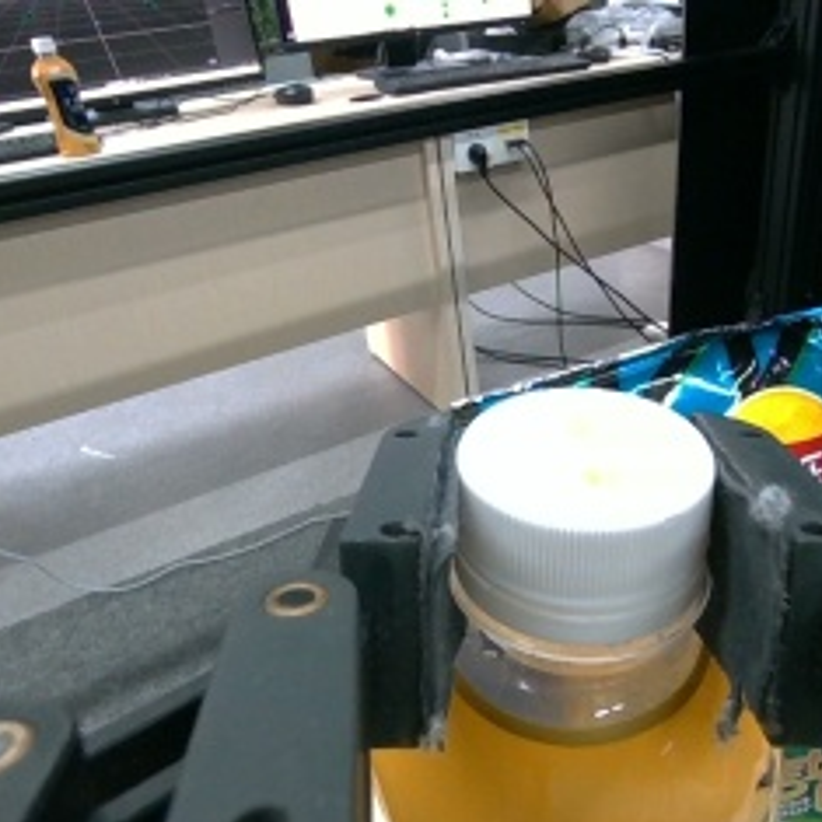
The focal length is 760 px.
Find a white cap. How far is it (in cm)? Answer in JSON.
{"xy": [585, 463], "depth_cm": 7.8}
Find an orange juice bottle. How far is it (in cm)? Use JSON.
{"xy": [589, 753], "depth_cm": 8.0}
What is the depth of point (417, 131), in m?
0.947
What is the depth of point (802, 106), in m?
1.221
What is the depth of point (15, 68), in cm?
137.0
